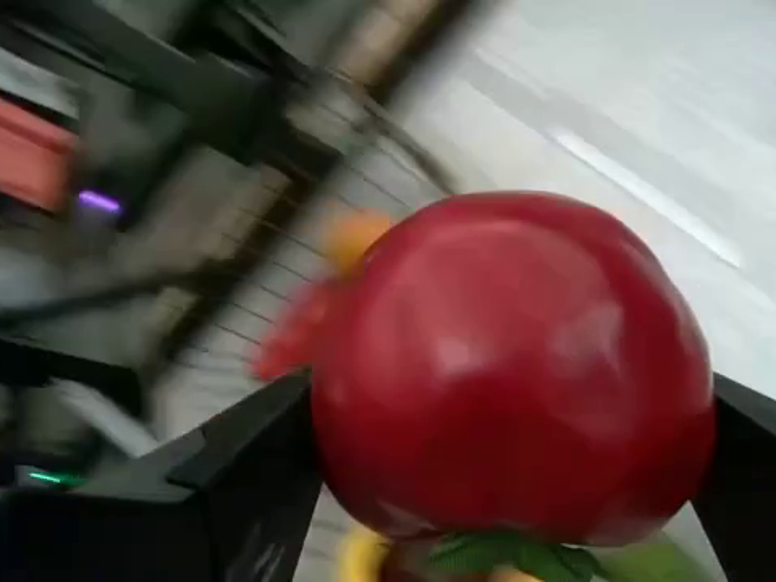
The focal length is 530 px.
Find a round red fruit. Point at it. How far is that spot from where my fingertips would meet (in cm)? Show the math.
Where the fingertips would meet: at (500, 387), depth ≈ 10.9 cm
Round red fruit: at (514, 364), depth ≈ 7.2 cm
Forward = object depth − fingertip depth = 7.2 − 10.9 = -3.7 cm
Right of the fingertips ≈ -0.2 cm
Down from the fingertips ≈ -0.9 cm
Total distance = √(forward² + right² + down²) = √((-3.7)² + (-0.2)² + (-0.9)²) = 3.8 cm
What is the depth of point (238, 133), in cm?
51.2
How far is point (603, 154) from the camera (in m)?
0.371
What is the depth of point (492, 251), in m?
0.077
